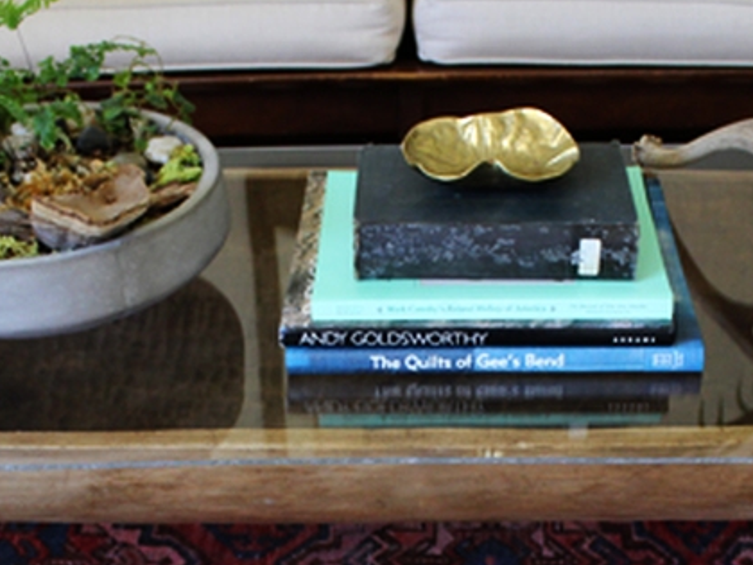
Query: Would the concrete planter bowl @ (58, 275) be more than 6 feet from the camera in this shot?
Result: no
Query: Find the real distance, not the image one, between the concrete planter bowl @ (58, 275) and the surface at (101, 370). In feet, please.
Result: 0.3
Query: camera to the driftwood piece @ (92, 210) distance pls
In feet, please.
Result: 4.4
Query: The surface at (416, 83) vs the gold brass dish @ (492, 146), which is nearer the lens?
Result: gold brass dish @ (492, 146)
Query: In this picture, how far from the camera is the teal book @ (472, 295)? In feet, please.
Result: 4.4
